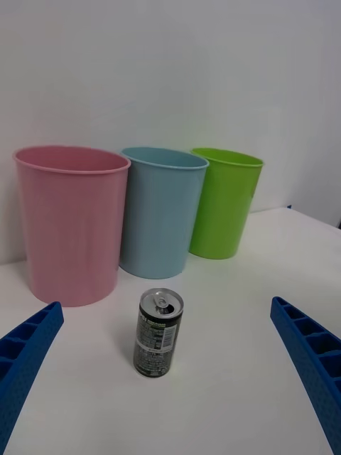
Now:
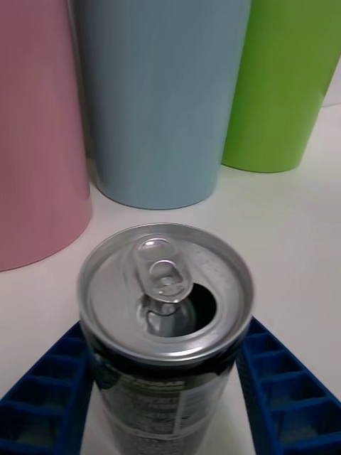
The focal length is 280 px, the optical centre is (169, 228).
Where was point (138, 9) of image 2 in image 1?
[152, 197]
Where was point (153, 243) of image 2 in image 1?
[158, 293]
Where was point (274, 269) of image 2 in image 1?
[210, 312]
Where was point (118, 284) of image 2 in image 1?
[151, 303]
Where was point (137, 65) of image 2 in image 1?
[149, 215]
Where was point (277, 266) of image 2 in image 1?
[212, 311]
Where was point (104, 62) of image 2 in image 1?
[134, 211]
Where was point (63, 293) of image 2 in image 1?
[109, 318]
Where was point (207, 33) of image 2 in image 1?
[180, 205]
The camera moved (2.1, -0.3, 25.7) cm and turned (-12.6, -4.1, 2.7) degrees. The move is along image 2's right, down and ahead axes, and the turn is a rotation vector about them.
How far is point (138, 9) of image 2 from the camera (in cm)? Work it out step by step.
Match in image 1: (152, 197)
Lens distortion: small
With the camera's turn undone = (152, 197) rotated by (12.6, 4.1, -2.7) degrees = (169, 133)
Parallax in y = 133 − 9 = 124 px
Pixels from centre = 133 − 228 = -95 px
Depth = (focal length × move down − pixels from centre × move ahead) / parallax = (280 × (-0.3) − (-95) × 25.7) / 124 = (-84 − (-2441.5)) / 124 = 2357.5 / 124 = 19.0 cm
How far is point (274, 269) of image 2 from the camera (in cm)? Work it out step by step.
Match in image 1: (210, 312)
Lens distortion: small
With the camera's turn undone = (210, 312) rotated by (12.6, 4.1, -2.7) degrees = (231, 246)
Parallax in x = 231 − 274 = -43 px
Pixels from centre = 231 − 169 = 62 px
Depth = (focal length × move right − pixels from centre × move ahead) / parallax = (280 × 2.1 − 62 × 25.7) / (-43) = (588 − 1593.4) / (-43) = -1005.4 / (-43) = 23.4 cm
